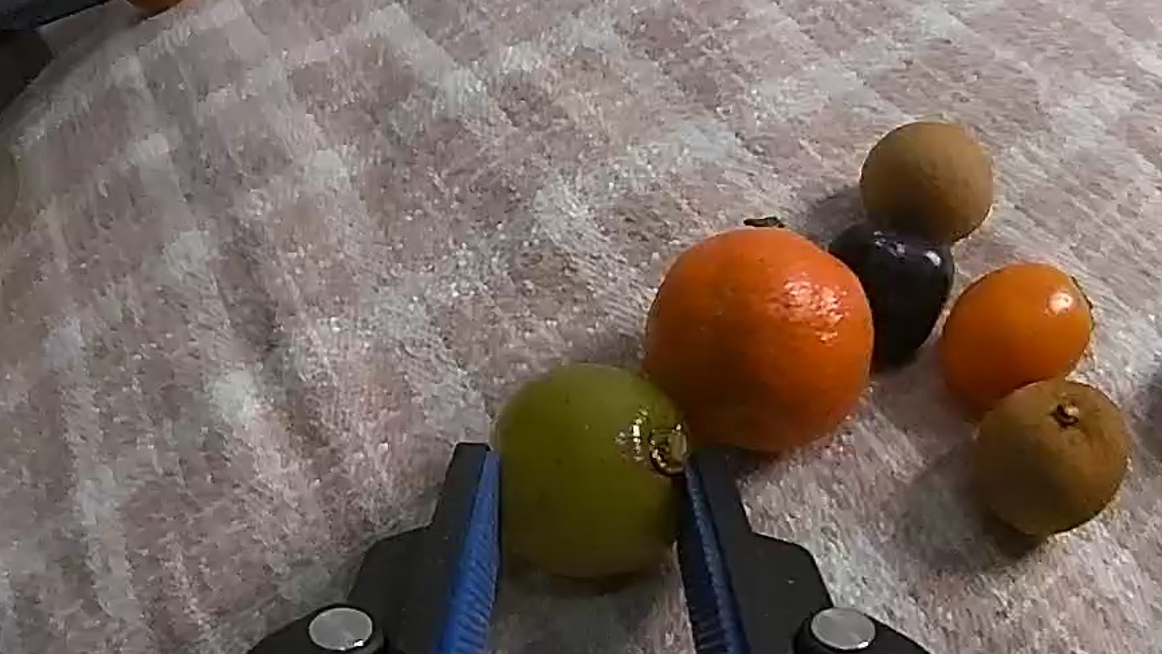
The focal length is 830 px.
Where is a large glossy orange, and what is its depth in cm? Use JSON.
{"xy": [757, 344], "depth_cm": 11.8}
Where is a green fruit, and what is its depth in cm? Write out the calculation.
Pixel: (592, 447)
Endpoints: (590, 364), (590, 578)
Span in the image = 578 − 364 = 214 px
Physical span ≈ 3.2 cm
Depth = focal length × physical span / span in the image = 830 × 3.2 / 214 = 12.4 cm
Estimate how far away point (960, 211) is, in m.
0.149
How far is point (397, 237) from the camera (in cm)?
17.7
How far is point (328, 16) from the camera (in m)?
0.233
